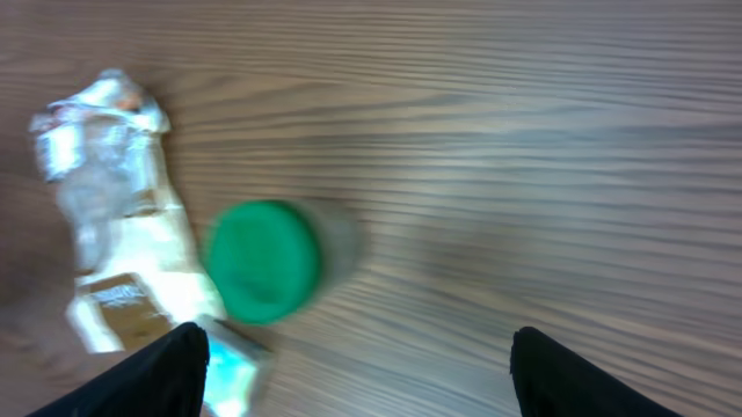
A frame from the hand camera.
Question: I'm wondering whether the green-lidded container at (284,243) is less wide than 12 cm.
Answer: Yes.

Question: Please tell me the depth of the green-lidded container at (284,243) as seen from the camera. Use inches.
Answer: 7.4 in.

